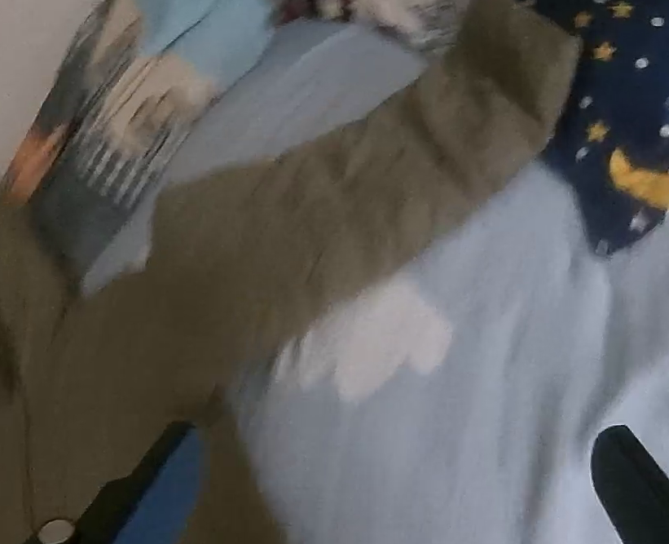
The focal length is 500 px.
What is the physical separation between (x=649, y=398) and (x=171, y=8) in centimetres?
63.5

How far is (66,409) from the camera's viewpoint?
43.2 cm

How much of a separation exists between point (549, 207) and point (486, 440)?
16.6 cm

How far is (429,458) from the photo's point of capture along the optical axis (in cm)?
27.4

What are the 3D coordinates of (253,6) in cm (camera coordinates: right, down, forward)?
(-11.1, -33.6, 57.5)

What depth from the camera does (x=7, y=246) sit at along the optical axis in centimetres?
50.3

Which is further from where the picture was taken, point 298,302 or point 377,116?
point 377,116

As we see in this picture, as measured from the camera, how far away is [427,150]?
1.248 ft

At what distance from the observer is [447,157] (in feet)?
1.211

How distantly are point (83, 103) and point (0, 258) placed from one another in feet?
0.909

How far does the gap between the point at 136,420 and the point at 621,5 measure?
1.569 feet

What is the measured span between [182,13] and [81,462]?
508 mm

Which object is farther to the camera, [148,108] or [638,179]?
[148,108]

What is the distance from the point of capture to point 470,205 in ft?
1.165

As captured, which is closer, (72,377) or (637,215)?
(637,215)

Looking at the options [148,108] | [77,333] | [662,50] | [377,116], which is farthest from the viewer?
[148,108]

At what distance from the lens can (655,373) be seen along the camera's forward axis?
0.748 ft

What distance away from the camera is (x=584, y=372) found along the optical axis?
0.250 meters

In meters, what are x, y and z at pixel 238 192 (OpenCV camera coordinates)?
(-0.080, -0.066, 0.410)

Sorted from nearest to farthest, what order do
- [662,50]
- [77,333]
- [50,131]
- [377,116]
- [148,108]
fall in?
[662,50]
[377,116]
[77,333]
[148,108]
[50,131]

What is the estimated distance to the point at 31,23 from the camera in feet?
2.674

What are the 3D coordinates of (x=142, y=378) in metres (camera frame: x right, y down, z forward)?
(-0.157, 0.083, 0.382)

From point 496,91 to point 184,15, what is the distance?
0.404 m
